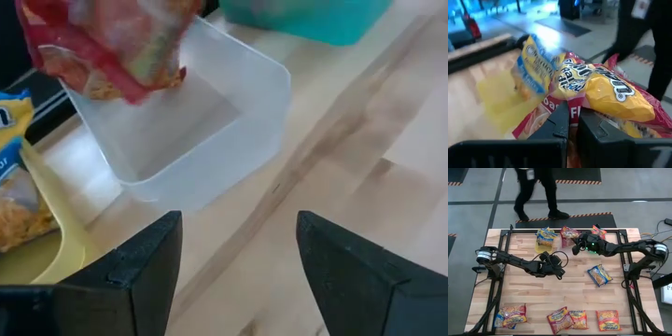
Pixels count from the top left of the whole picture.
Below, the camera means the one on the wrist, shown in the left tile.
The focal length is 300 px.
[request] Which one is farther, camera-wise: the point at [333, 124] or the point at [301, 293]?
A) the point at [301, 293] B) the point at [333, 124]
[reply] B) the point at [333, 124]
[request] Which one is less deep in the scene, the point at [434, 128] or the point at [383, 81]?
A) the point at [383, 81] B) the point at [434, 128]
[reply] B) the point at [434, 128]
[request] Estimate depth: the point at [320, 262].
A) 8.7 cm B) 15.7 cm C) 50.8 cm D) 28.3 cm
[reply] A) 8.7 cm
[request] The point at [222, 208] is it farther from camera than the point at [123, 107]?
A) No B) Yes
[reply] A) No
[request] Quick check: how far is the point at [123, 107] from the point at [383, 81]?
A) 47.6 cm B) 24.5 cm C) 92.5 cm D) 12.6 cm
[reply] B) 24.5 cm
